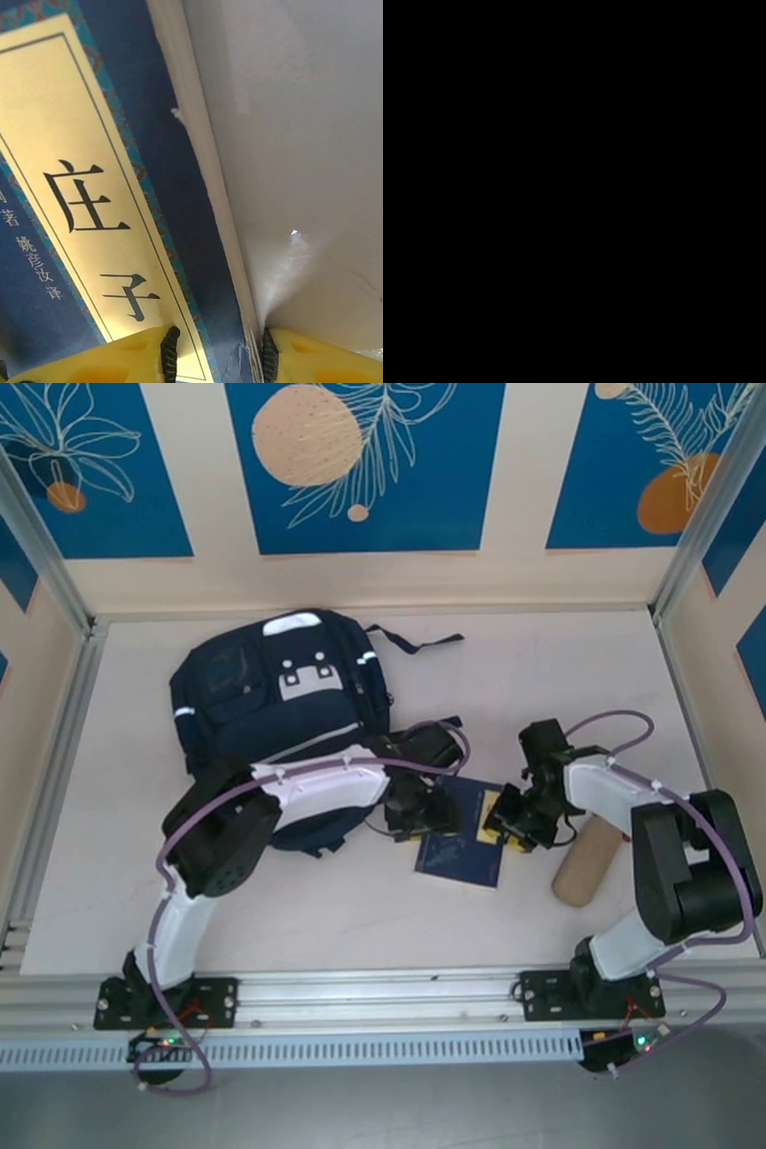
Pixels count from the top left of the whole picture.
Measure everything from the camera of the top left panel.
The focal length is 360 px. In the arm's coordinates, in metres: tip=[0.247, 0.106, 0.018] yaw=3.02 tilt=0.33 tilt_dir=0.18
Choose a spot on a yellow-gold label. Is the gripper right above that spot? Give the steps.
Yellow-gold label: pixel (81, 199)
Going straight down, the gripper lands at: (222, 340)
Offset right in the picture ≈ -0.035 m
Offset up in the picture ≈ 0.038 m
Picture right, in the arm's axes = (cos(yaw), sin(yaw)) = (cos(3.02), sin(3.02)) = (-0.993, 0.121)
Picture up, in the arm's axes = (-sin(yaw), cos(yaw)) = (-0.121, -0.993)
Move = offset right * picture right + offset up * picture up = -0.035 * (-0.993, 0.121) + 0.038 * (-0.121, -0.993) = (0.030, -0.042) m
New position = tip + move = (0.247, 0.106) + (0.030, -0.042) = (0.277, 0.064) m
Length of the move = sqrt(0.030^2 + (-0.042)^2) = 0.052 m
Lined up (within 0.02 m)? 0.052 >= 0.02, so no
